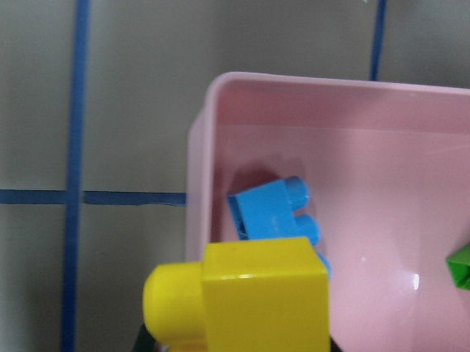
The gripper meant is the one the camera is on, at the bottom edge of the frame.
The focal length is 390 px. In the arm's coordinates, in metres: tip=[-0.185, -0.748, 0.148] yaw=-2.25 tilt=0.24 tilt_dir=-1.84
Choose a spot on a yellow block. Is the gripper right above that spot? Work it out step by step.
Yellow block: at (262, 325)
Where the gripper would land: (236, 338)
Offset right in the image ≈ -0.003 m
Offset up in the image ≈ 0.020 m
Image right, in the arm's axes = (cos(yaw), sin(yaw)) = (cos(-2.25), sin(-2.25)) = (-0.628, -0.778)
Image up, in the arm's axes = (-sin(yaw), cos(yaw)) = (0.778, -0.628)
Move = offset right * image right + offset up * image up = -0.003 * (-0.628, -0.778) + 0.020 * (0.778, -0.628) = (0.017, -0.010) m
Target = tip + move = (-0.185, -0.748) + (0.017, -0.010) = (-0.168, -0.758) m
Length of the move = sqrt(0.017^2 + (-0.010)^2) = 0.01972 m
Lined up (within 0.02 m)? 0.01972 < 0.02, so yes
